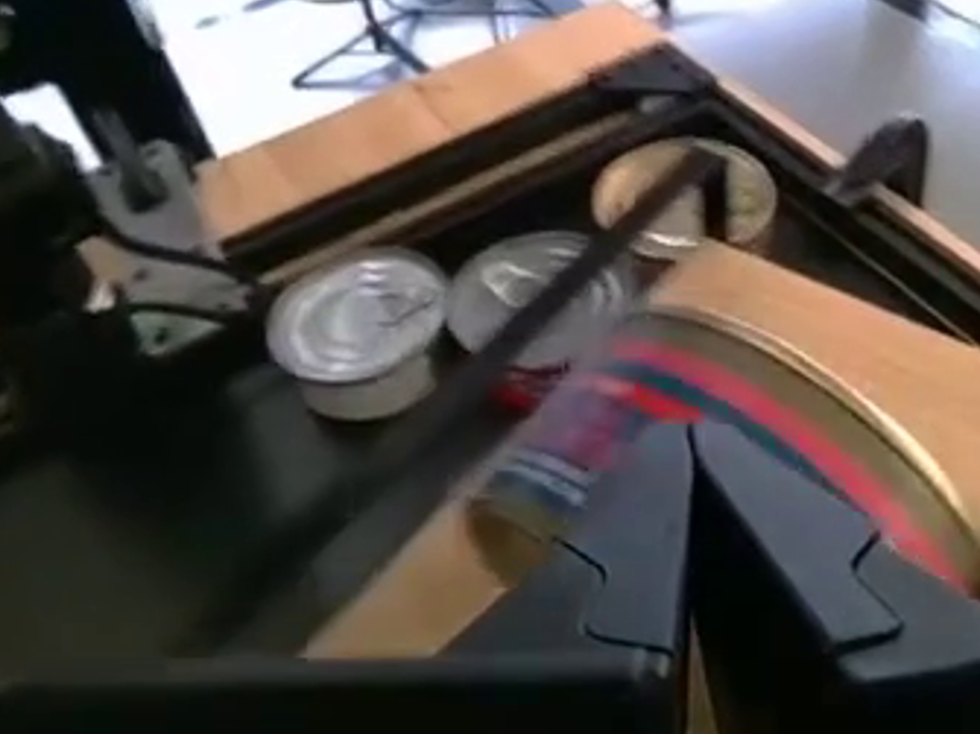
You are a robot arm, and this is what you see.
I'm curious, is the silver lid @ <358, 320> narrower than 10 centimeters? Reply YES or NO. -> YES
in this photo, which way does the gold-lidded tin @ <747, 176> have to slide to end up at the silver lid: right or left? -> Left
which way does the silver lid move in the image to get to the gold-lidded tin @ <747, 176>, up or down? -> Up
